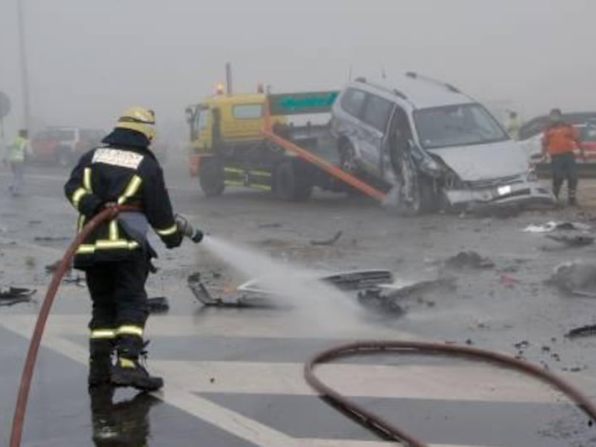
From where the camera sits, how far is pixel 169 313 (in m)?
7.65

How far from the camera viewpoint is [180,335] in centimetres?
682

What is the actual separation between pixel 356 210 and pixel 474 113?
252 cm

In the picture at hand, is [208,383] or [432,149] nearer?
[208,383]

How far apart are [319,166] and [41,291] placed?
8287 millimetres

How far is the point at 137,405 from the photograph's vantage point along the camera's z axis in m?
5.10

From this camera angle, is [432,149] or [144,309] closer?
[144,309]

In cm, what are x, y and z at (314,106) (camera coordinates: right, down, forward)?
(33, -227, 1812)

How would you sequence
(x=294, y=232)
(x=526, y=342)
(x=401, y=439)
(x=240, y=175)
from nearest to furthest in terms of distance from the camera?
(x=401, y=439) → (x=526, y=342) → (x=294, y=232) → (x=240, y=175)

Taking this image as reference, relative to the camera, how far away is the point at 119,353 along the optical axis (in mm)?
5233

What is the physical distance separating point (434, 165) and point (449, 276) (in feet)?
16.3

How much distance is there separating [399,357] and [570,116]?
57.1 ft

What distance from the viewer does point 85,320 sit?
7371 mm

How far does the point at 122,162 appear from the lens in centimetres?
520

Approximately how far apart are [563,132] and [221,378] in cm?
1062

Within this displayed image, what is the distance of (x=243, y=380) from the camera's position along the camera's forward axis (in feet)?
18.2

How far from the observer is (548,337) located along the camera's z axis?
21.0ft

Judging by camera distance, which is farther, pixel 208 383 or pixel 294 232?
pixel 294 232

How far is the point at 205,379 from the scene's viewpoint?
18.4 ft

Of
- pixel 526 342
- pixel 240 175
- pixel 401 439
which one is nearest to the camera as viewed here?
pixel 401 439

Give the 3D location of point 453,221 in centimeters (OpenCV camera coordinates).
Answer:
(220, -2, 1319)

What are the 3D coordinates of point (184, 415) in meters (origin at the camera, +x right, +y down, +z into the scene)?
(-0.60, 1.01, 4.90)

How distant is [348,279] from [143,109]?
3.32m
